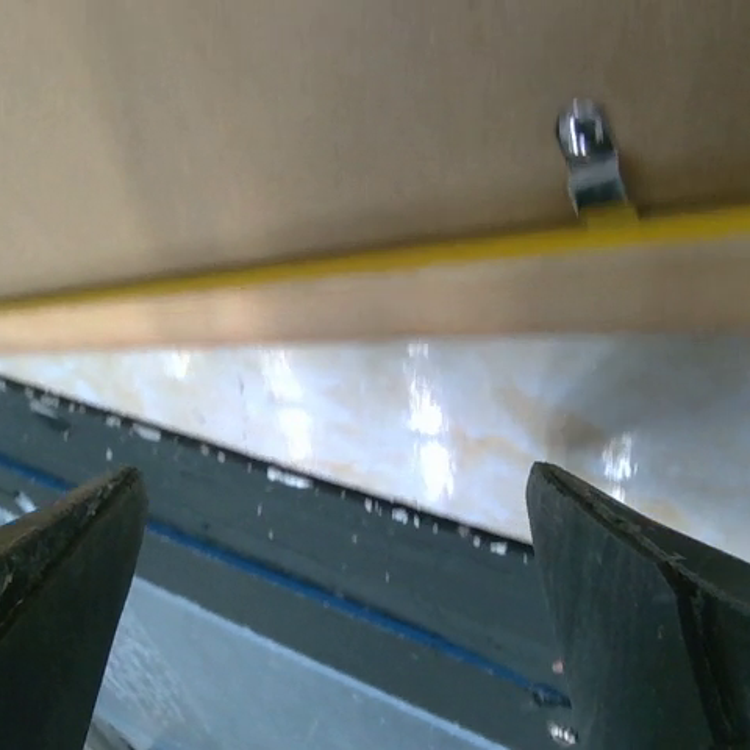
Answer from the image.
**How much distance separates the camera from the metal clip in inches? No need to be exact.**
4

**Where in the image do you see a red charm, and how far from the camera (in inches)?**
not visible

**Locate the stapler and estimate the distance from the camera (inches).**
no stapler in view

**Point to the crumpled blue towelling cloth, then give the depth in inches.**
no crumpled blue towelling cloth in this image

